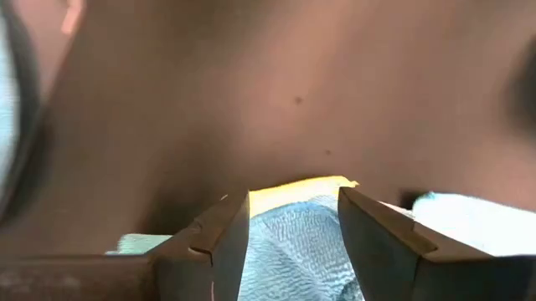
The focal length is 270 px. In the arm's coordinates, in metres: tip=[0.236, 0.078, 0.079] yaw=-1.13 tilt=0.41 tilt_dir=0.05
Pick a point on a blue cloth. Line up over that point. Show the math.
Blue cloth: at (292, 242)
Where the gripper would land: (264, 181)
Gap right in the picture ~ 0.013 m
Gap up in the picture ~ -0.035 m
Picture right, in the arm's axes = (cos(yaw), sin(yaw)) = (cos(-1.13), sin(-1.13)) = (0.427, -0.904)
Picture up, in the arm's axes = (-sin(yaw), cos(yaw)) = (0.904, 0.427)
Move = gap right * picture right + gap up * picture up = 0.013 * (0.427, -0.904) + (-0.035) * (0.904, 0.427) = (-0.026, -0.027) m
Goal = tip + move = (0.236, 0.078) + (-0.026, -0.027) = (0.210, 0.051) m
Length of the move = sqrt((-0.026)**2 + (-0.027)**2) = 0.037 m
Already lined up (within 0.02 m)? 0.037 >= 0.02, so no
